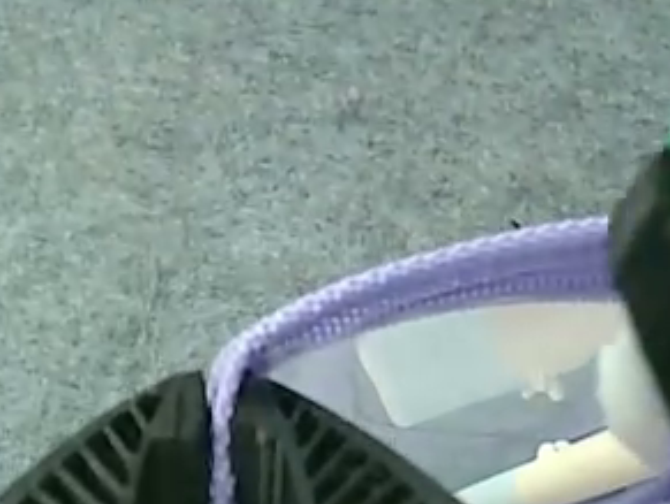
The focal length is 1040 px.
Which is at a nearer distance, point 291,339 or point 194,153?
point 291,339

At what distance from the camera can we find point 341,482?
0.11 metres

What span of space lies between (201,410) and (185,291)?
0.723 feet

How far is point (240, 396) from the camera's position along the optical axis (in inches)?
5.37

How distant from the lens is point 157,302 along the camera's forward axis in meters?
0.35

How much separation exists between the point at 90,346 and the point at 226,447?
213 millimetres

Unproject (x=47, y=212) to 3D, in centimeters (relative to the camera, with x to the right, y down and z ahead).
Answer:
(-10.1, -1.4, 36.2)

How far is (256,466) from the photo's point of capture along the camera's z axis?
0.13 m

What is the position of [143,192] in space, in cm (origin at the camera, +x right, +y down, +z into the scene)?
(-6.8, -2.1, 37.0)

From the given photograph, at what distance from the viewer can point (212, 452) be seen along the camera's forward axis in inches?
5.15

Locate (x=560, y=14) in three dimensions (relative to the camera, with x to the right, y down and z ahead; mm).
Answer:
(90, -95, 421)

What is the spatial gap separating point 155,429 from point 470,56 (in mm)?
311

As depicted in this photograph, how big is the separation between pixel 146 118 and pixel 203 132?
2.2cm

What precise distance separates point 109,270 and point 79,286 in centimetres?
1.1

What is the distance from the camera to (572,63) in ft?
1.35

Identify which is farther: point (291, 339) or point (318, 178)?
point (318, 178)

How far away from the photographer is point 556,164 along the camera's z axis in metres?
0.39

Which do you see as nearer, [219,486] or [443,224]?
[219,486]

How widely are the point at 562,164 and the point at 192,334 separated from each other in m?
0.15

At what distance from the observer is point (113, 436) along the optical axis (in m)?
0.12

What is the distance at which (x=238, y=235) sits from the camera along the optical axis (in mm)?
362
